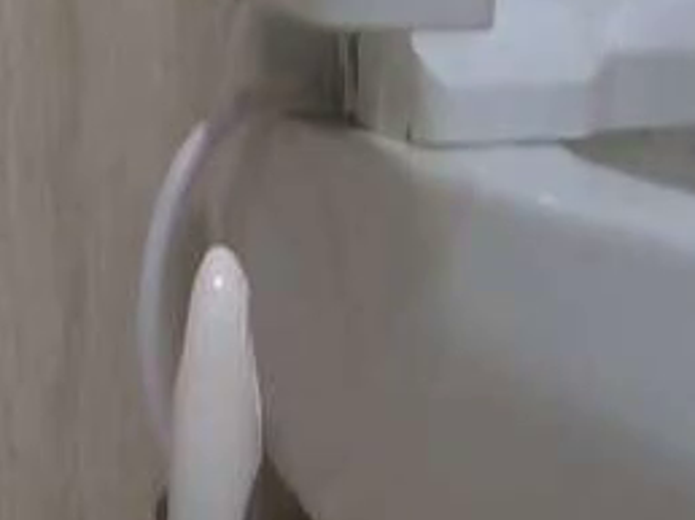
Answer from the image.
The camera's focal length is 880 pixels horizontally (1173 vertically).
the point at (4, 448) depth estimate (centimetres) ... 76
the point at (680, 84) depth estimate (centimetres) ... 47
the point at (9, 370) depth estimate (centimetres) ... 76
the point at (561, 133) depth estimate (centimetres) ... 43
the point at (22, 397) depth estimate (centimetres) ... 77
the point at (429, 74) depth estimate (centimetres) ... 41
